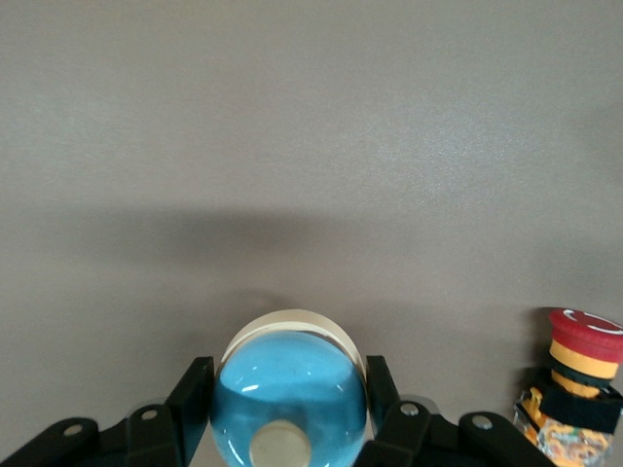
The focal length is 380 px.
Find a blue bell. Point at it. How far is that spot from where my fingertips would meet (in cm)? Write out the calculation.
Where the fingertips would meet: at (289, 372), depth ≈ 16.4 cm
Blue bell: at (292, 395), depth ≈ 12.0 cm
Forward = object depth − fingertip depth = 12.0 − 16.4 = -4.4 cm
Right of the fingertips ≈ 0.4 cm
Down from the fingertips ≈ -0.8 cm
Straight-line distance = √(forward² + right² + down²) = √((-4.4)² + 0.4² + (-0.8)²) = 4.5 cm
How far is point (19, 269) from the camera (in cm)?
21.9
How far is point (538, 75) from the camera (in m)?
0.19
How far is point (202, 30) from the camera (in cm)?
20.1
